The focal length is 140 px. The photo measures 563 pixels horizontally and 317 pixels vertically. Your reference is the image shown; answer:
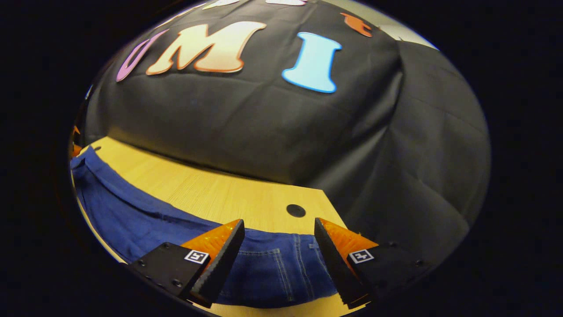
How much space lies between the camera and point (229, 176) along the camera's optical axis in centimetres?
42.1

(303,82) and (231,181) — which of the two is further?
(231,181)

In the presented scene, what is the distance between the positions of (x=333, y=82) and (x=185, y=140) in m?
0.499

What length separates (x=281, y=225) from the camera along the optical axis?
0.286 metres

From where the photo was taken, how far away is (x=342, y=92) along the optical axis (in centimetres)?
37.2

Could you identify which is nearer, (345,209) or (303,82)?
(303,82)

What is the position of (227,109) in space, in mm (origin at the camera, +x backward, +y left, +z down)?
(-338, 147, -161)

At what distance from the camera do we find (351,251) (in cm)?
7.4

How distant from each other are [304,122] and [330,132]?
106mm

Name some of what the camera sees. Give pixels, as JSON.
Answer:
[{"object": "waist", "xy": [281, 264]}]

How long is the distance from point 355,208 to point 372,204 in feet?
0.331

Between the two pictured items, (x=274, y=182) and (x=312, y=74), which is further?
(x=274, y=182)

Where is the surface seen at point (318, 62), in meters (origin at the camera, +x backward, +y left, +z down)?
(-0.323, -0.114, -0.350)

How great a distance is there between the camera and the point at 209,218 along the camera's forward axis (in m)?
0.238

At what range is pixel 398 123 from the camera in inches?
17.91

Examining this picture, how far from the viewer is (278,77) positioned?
1.071 feet

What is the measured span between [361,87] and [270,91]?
0.332 m

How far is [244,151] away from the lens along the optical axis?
40.0cm
